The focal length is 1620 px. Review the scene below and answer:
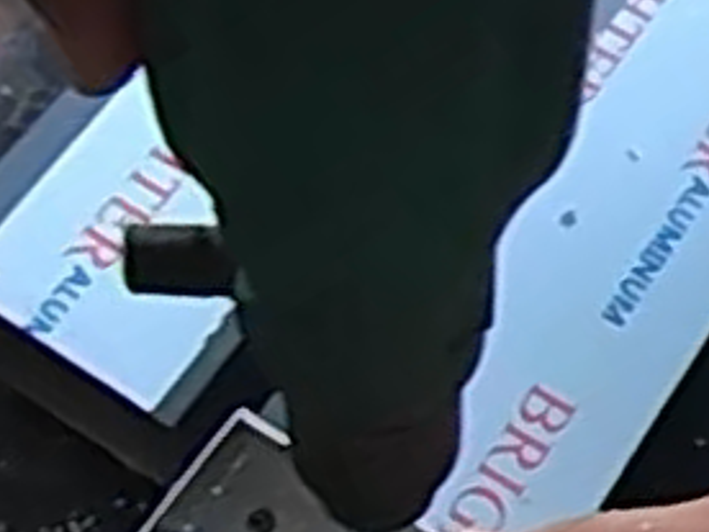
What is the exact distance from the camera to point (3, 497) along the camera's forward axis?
0.405m

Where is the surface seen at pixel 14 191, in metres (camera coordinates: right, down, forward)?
(-0.080, -0.017, 0.391)

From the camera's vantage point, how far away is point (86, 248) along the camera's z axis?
0.384 m

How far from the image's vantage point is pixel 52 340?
0.374 meters

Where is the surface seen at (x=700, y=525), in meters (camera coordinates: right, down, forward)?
(0.069, 0.052, 0.319)

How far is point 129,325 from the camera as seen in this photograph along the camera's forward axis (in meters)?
0.376

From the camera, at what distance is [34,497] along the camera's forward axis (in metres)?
0.405

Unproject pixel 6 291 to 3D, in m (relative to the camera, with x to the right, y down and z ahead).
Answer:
(-0.080, 0.006, 0.378)

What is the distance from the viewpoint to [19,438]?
41.4 cm

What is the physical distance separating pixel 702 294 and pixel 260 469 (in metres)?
0.113

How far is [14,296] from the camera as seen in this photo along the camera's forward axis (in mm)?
378

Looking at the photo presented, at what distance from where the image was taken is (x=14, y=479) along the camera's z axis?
1.336 ft

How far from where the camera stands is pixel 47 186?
390 mm
